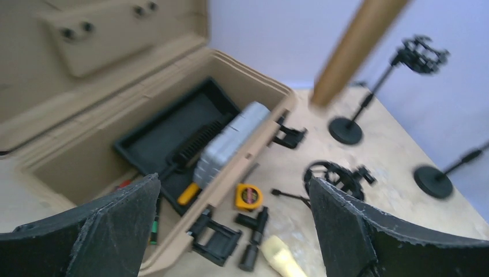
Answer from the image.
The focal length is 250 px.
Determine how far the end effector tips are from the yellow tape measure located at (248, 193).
~0.396 m

